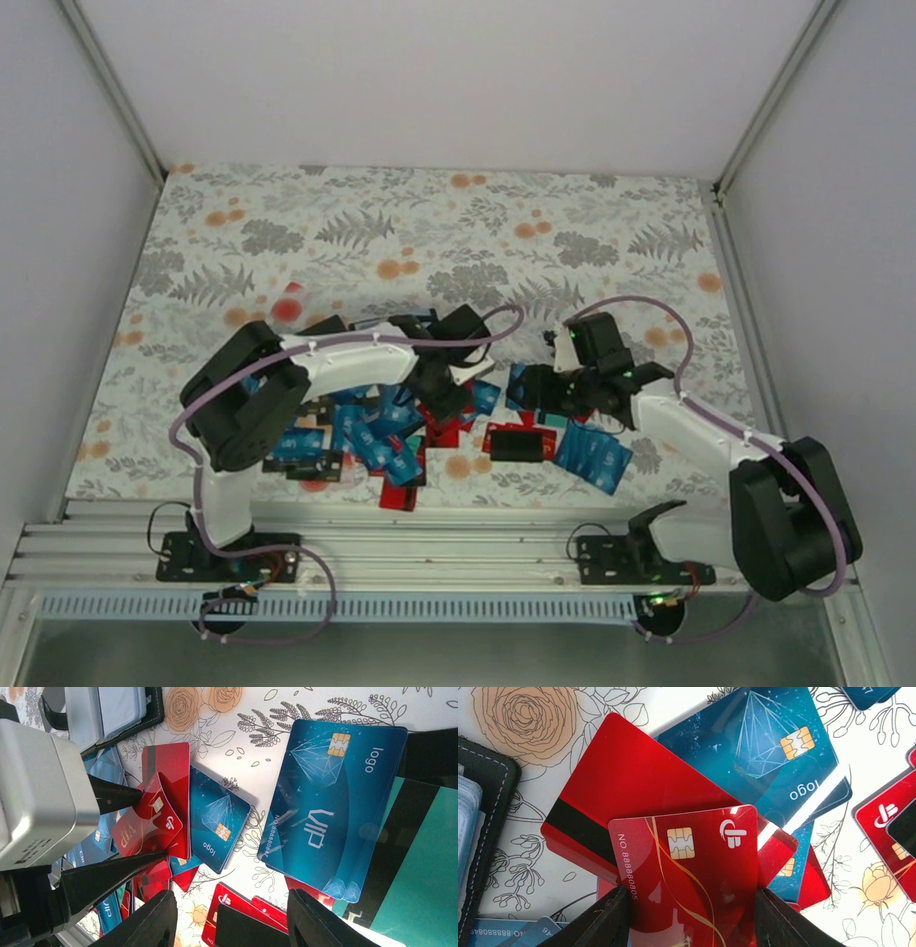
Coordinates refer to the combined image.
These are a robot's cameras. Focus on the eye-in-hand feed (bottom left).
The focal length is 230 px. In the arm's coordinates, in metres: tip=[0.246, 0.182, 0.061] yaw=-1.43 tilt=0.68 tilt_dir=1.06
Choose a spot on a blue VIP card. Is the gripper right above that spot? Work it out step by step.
Blue VIP card: pixel (334, 806)
Where the gripper would land: (283, 872)
Offset right in the image ≈ 0.029 m
Offset up in the image ≈ 0.038 m
Image right, in the arm's axes = (cos(yaw), sin(yaw)) = (cos(-1.43), sin(-1.43)) = (0.140, -0.990)
Image up, in the arm's axes = (-sin(yaw), cos(yaw)) = (0.990, 0.140)
Move = offset right * image right + offset up * image up = 0.029 * (0.140, -0.990) + 0.038 * (0.990, 0.140) = (0.042, -0.023) m
New position = tip + move = (0.246, 0.182) + (0.042, -0.023) = (0.288, 0.159) m
Distance to move = sqrt(0.042^2 + (-0.023)^2) = 0.048 m
Lined up (within 0.02 m)? 0.048 >= 0.02, so no
